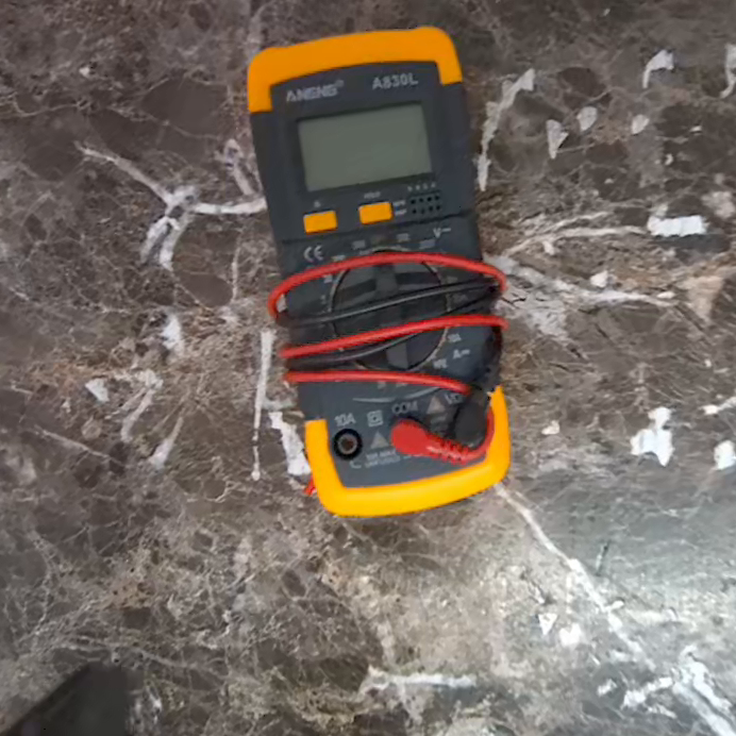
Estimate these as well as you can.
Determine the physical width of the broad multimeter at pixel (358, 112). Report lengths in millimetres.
65 millimetres.
